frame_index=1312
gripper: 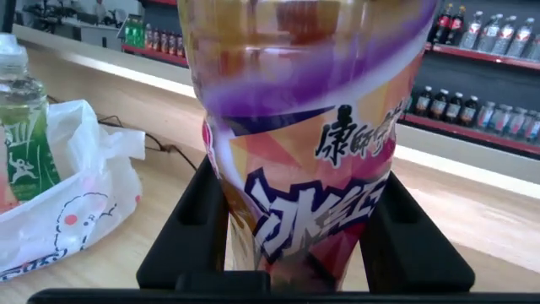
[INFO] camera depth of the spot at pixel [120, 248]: 0.354 m.
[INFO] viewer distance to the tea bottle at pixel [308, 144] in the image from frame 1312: 0.062 m.
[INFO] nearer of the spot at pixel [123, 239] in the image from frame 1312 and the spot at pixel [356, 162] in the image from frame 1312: The spot at pixel [356, 162] in the image from frame 1312.
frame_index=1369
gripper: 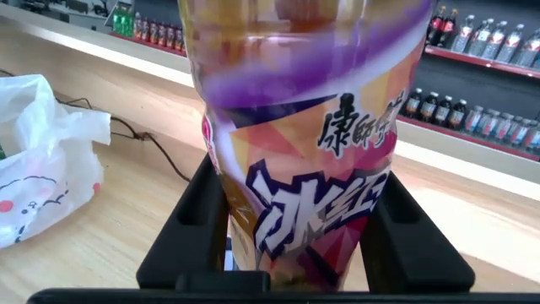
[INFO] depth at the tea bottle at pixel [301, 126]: 0.060 m.
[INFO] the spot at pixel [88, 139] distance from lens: 0.386 m.
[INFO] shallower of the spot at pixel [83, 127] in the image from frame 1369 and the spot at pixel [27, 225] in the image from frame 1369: The spot at pixel [27, 225] in the image from frame 1369.
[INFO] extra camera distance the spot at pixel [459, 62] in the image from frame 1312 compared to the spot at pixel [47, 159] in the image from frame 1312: 1.211 m.
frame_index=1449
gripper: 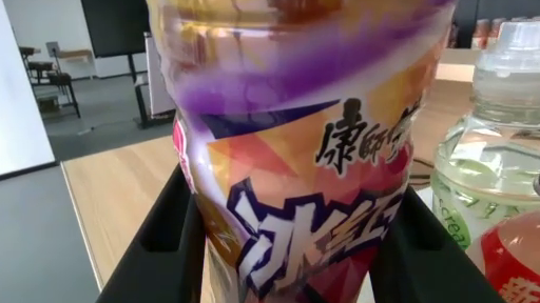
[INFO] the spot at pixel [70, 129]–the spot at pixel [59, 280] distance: 2.129 m.
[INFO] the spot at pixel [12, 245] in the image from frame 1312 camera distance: 0.284 m.
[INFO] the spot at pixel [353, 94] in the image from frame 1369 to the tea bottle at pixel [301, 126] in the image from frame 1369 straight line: 0.013 m.
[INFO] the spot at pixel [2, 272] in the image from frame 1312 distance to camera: 0.278 m.
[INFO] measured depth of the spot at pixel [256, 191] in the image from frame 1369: 0.072 m.
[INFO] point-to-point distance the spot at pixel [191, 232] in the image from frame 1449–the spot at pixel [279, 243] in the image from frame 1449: 0.025 m.
